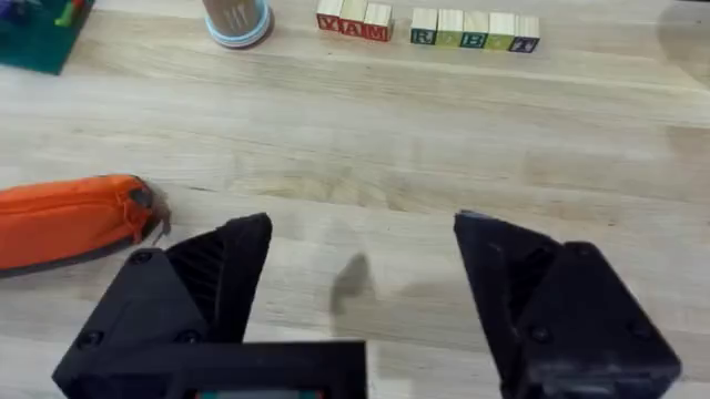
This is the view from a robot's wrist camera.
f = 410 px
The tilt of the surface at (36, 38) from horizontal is 2 degrees.
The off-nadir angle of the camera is 16 degrees.
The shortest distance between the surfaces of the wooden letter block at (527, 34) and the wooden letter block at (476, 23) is 3.0 centimeters.
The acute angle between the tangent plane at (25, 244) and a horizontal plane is 64 degrees.
